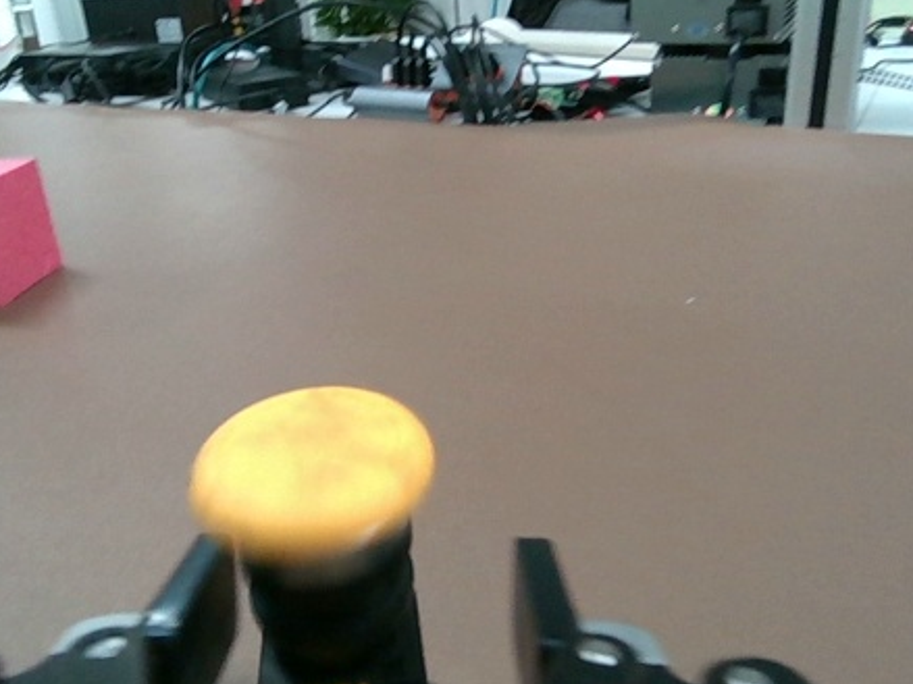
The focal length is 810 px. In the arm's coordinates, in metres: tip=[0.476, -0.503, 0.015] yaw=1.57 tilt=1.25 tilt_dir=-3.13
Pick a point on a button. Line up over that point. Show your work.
Button: pixel (317, 468)
Spot straight below the gripper: (373, 606)
Offset right in the image ≈ -0.003 m
Offset up in the image ≈ -0.022 m, after correcting for the viewing angle (in raw pixels, the point is above the landing spot)
Image right, in the arm's axes = (cos(yaw), sin(yaw)) = (cos(1.57), sin(1.57)) = (0.001, 1.000)
Image up, in the arm's axes = (-sin(yaw), cos(yaw)) = (-1.000, 0.001)
Move = offset right × image right + offset up × image up = -0.003 × (0.001, 1.000) + (-0.022) × (-1.000, 0.001) = (0.022, -0.003) m
Target = tip + move = (0.476, -0.503) + (0.022, -0.003) = (0.498, -0.506) m
Distance to move = √(0.022² + (-0.003)²) = 0.022 m
Already lined up (within 0.02 m)? 0.022 ≥ 0.02, so no
